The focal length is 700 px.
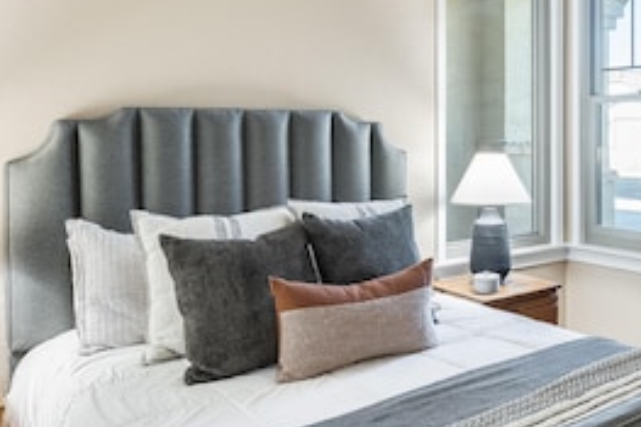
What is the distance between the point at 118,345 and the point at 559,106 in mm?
2782

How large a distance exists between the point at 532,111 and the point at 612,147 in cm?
55

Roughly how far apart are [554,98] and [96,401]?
2.99 meters

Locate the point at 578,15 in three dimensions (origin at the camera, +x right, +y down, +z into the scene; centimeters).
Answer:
(157, -120, 393)

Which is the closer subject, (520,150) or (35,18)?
(35,18)

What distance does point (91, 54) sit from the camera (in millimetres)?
2877

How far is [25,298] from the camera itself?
110 inches

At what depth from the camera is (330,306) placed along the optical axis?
7.31 ft

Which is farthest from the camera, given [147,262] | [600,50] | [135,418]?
[600,50]

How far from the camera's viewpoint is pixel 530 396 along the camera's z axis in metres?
1.77

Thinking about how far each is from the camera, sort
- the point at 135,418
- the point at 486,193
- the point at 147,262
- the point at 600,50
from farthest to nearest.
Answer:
the point at 600,50 > the point at 486,193 > the point at 147,262 > the point at 135,418

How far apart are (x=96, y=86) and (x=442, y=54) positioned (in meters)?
1.65

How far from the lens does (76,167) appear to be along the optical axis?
2.83 m

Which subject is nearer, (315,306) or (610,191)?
(315,306)

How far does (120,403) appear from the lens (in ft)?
6.94

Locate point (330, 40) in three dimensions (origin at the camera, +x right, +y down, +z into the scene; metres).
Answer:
(0.06, -0.82, 3.31)

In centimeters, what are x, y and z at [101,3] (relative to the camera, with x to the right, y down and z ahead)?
(-79, -81, 287)

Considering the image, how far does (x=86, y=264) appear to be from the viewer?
2639mm

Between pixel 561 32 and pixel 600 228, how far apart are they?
124 centimetres

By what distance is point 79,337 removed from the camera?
263 centimetres

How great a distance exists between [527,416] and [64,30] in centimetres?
217

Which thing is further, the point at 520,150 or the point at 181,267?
the point at 520,150

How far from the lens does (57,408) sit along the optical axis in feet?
7.42
